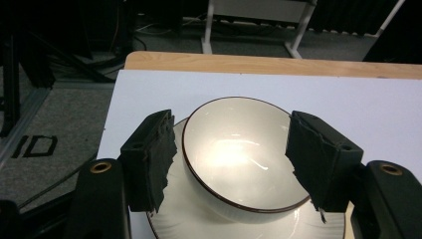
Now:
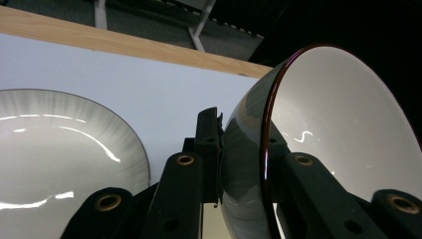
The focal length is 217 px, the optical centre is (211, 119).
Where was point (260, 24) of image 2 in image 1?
[368, 21]
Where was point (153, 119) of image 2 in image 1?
hidden
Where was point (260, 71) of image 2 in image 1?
[402, 70]
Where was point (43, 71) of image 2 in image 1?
[213, 95]
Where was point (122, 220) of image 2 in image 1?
on the gripper
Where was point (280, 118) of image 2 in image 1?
out of view
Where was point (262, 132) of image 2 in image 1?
on the gripper
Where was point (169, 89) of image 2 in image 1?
[314, 100]
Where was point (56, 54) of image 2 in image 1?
[217, 80]
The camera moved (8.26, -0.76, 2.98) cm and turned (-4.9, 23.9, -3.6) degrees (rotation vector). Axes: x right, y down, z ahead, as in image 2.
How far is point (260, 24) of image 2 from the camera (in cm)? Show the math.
Same point in image 1: (368, 21)
Lens distortion: small
Corrected for the turn = (368, 21) rotated by (4.9, -23.9, 3.6) degrees = (265, 24)
Disparity in x = 265 - 260 = 5 px, too small to triangulate
Depth ≈ 248.6 cm
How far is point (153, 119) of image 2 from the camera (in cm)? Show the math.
Same point in image 1: hidden, so can't triangulate
Depth ≈ 29.8 cm
